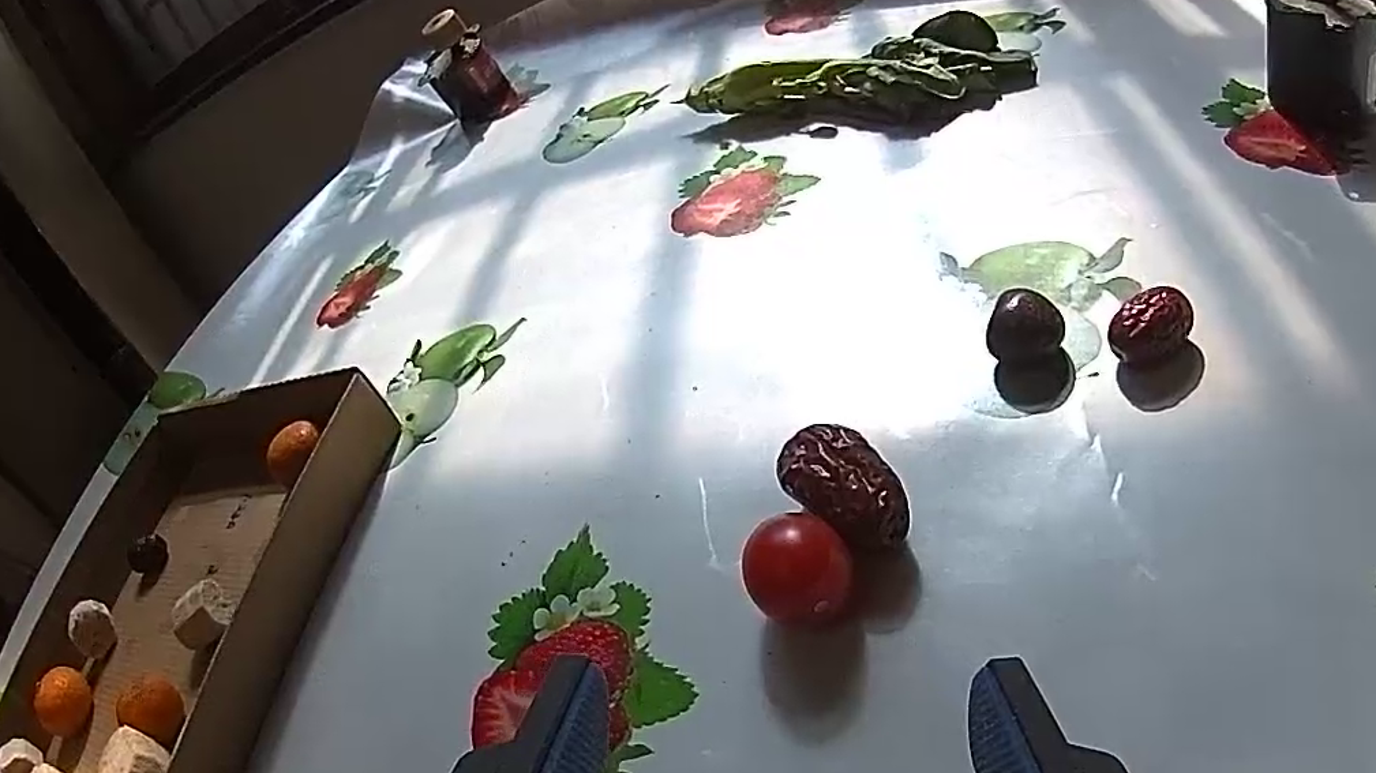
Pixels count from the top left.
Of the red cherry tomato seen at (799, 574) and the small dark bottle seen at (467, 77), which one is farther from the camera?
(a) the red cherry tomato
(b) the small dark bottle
b
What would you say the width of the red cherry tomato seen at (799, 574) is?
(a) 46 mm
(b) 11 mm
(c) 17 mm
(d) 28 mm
d
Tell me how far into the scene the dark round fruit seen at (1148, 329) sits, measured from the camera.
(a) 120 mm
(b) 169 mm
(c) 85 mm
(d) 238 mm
d
